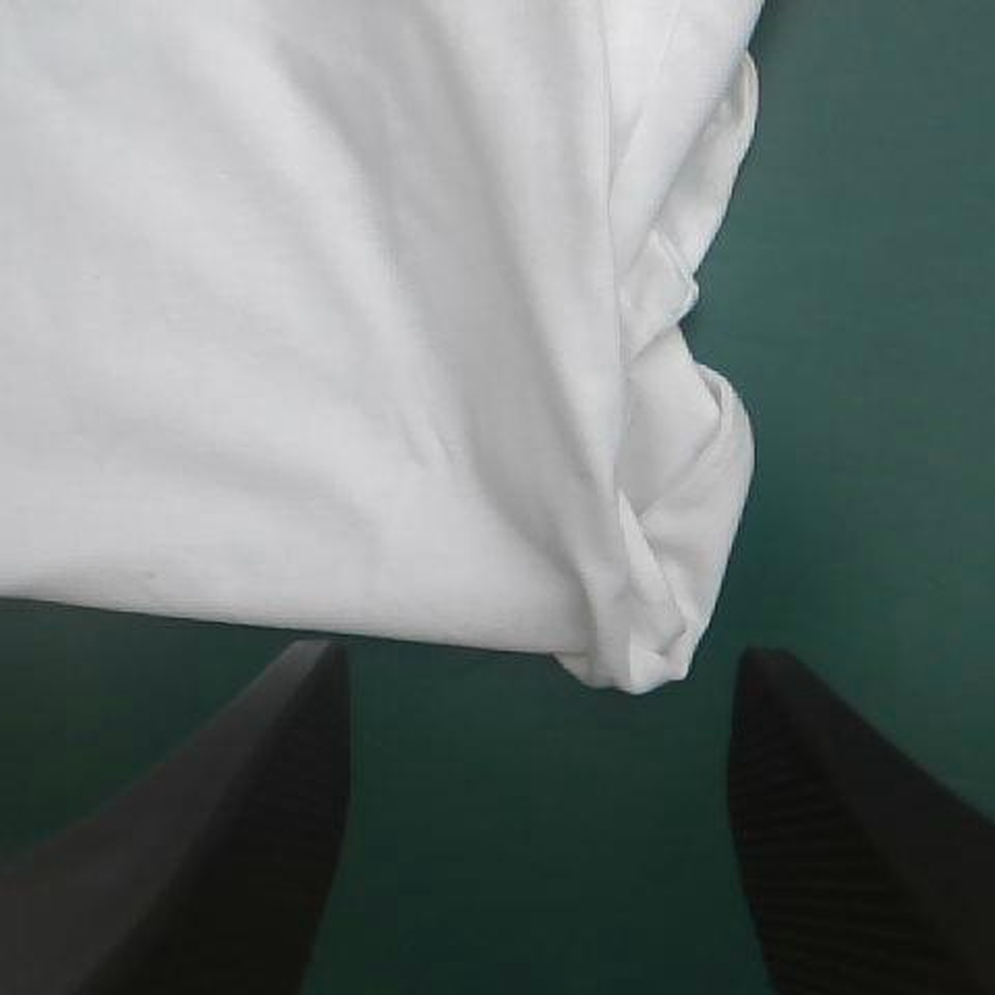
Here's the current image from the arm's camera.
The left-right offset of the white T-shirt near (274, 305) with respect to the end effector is 7.2 centimetres to the left.
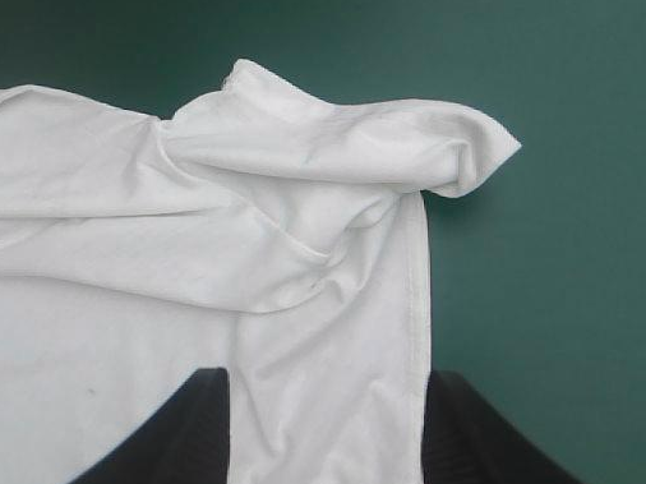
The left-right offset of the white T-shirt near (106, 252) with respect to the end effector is 12.5 centimetres to the left.
